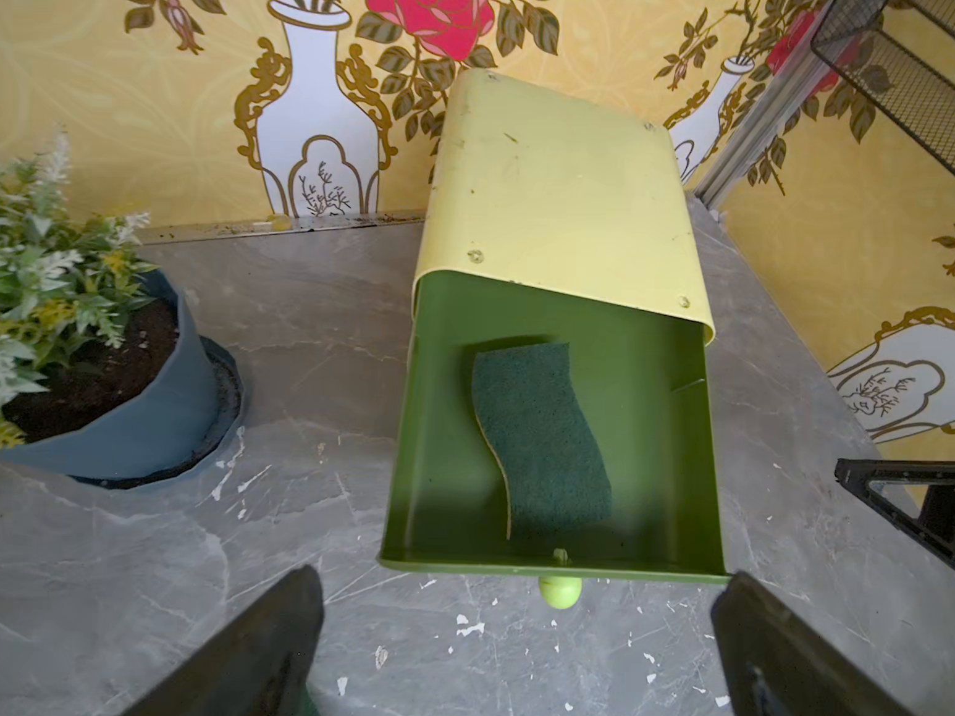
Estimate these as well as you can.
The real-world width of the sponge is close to 7 centimetres.
